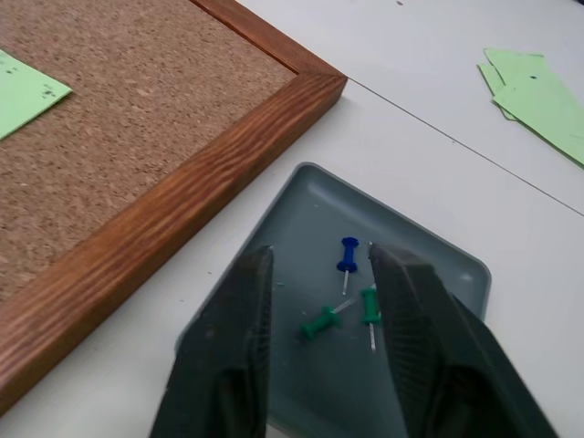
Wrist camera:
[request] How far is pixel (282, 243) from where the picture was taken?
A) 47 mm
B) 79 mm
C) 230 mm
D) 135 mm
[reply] D
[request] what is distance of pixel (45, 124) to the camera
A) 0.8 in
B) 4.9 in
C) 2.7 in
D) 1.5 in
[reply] B
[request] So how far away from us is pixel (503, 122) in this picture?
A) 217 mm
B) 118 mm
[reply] A
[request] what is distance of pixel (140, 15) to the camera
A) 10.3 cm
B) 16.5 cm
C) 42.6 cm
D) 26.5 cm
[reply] B
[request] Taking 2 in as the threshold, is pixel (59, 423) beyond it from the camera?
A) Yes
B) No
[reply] A
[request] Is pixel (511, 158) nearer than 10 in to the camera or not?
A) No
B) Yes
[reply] B
